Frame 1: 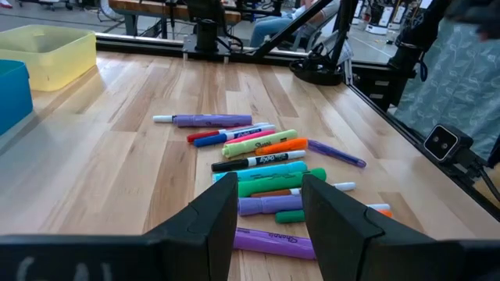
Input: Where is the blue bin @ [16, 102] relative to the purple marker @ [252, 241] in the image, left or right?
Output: Left
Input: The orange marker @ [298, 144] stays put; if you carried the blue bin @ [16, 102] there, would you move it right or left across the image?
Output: Right
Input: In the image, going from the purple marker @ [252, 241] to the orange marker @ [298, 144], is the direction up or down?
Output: Up
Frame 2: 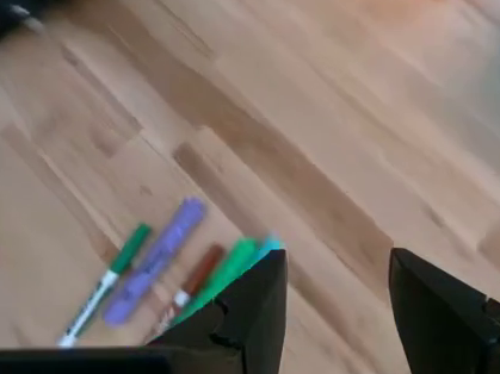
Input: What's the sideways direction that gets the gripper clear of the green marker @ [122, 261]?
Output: Right
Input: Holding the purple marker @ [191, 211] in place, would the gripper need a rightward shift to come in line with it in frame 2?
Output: No
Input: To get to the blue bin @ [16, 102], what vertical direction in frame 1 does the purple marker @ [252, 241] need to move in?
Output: Up
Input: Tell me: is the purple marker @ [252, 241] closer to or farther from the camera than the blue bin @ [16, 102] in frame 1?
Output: Closer
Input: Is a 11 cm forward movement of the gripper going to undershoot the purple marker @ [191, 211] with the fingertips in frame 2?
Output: Yes
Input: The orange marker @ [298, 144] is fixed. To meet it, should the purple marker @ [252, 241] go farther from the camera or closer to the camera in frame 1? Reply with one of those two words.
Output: Farther
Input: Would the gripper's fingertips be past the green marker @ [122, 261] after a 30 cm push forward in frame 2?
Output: Yes
